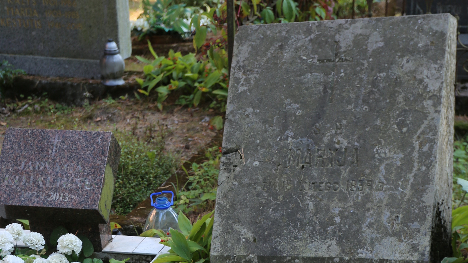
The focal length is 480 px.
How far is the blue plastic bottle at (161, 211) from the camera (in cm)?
294.9
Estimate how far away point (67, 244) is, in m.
2.334
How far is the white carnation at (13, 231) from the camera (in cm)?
235.0
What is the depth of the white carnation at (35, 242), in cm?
234.4
